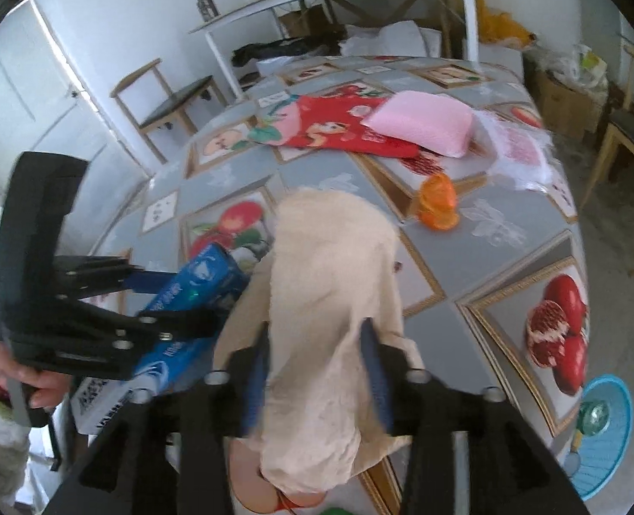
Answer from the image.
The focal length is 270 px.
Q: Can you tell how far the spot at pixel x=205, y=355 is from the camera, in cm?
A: about 17.2 centimeters
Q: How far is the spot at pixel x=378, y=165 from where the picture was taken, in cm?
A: about 24.1 centimeters
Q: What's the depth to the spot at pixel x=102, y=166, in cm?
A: about 124.0 centimeters
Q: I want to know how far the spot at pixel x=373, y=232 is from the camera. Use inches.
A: about 4.9 inches
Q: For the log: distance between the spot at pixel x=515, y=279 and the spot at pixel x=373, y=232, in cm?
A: about 10.9 centimeters
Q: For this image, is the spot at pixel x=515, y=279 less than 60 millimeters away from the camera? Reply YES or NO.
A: NO
